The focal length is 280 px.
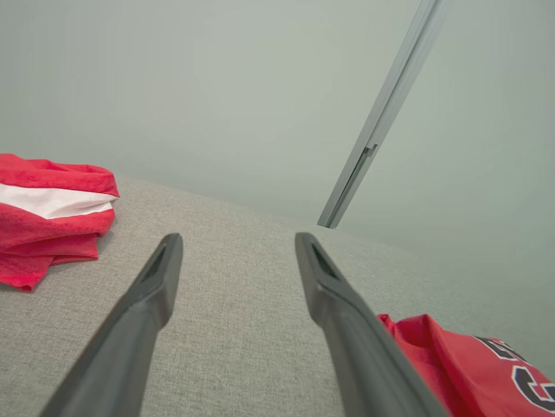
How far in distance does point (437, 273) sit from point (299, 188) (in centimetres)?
39.3

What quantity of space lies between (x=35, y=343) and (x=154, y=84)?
0.611 m

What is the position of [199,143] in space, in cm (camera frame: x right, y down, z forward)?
(-19.7, -16.4, 70.8)

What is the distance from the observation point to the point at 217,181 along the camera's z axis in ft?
2.493

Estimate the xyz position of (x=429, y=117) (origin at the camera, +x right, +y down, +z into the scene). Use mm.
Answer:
(384, -229, 760)

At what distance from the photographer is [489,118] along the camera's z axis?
773mm

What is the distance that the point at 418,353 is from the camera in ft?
0.815

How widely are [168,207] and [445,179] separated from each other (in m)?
0.767

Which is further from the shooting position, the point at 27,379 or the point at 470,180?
the point at 470,180

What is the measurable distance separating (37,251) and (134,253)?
0.277ft

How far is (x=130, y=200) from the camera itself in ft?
1.225

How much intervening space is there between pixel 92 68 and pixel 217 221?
1.697ft

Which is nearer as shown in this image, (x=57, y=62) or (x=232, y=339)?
(x=232, y=339)

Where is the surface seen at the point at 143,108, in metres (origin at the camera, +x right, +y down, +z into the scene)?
(-0.322, -0.241, 0.653)

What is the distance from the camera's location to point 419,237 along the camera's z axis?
36.18 inches

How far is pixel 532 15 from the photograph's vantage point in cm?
67.2

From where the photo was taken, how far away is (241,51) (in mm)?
631

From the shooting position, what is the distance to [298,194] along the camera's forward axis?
31.75 inches

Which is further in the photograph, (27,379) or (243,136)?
(243,136)

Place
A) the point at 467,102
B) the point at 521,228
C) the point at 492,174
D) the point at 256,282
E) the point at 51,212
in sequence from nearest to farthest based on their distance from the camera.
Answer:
the point at 51,212
the point at 256,282
the point at 467,102
the point at 492,174
the point at 521,228

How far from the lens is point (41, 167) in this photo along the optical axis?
26.4 cm

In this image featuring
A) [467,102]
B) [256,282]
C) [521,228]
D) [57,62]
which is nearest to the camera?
[256,282]

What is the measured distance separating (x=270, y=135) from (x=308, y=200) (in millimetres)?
213
